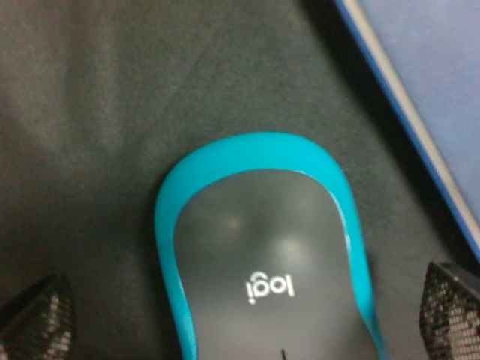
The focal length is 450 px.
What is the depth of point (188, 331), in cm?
11.2
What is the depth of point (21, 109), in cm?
12.6
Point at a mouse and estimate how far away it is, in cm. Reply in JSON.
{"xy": [259, 238], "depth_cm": 11.0}
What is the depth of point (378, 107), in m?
0.133
